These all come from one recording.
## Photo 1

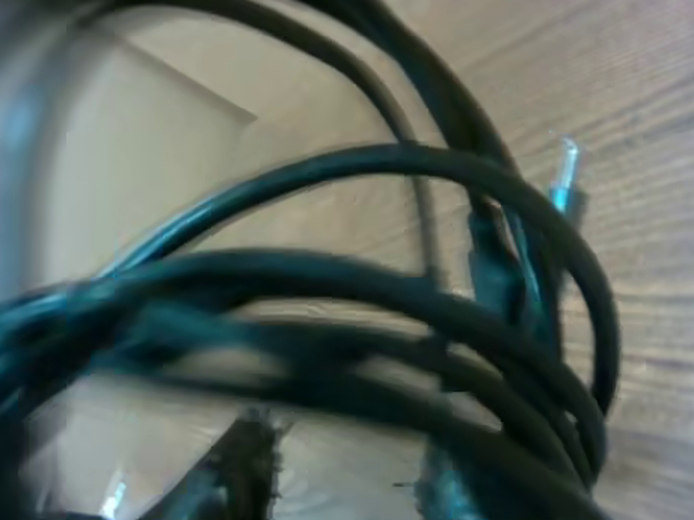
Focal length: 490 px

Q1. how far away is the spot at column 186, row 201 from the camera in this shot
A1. about 946 mm

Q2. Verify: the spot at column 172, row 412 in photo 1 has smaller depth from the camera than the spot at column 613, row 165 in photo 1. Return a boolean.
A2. false

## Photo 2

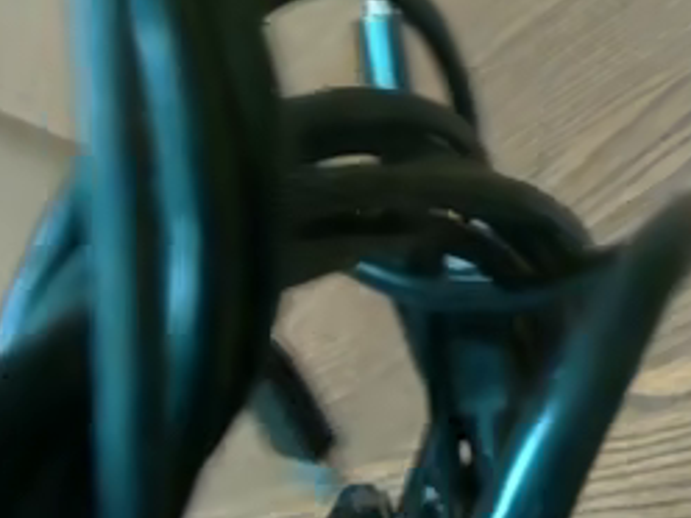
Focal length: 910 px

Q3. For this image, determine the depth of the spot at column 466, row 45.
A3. about 523 mm

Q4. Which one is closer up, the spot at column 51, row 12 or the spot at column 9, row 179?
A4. the spot at column 51, row 12

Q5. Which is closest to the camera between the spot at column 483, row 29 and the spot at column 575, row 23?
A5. the spot at column 575, row 23

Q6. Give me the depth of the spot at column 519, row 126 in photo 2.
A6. about 448 mm

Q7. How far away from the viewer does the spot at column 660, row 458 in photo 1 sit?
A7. about 210 mm

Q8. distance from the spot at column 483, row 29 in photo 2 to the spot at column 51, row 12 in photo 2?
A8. about 423 mm

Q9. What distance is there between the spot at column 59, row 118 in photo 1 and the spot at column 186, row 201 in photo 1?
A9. about 249 mm

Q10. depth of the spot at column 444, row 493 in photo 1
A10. about 80 mm

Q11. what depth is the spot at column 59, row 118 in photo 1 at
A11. about 833 mm

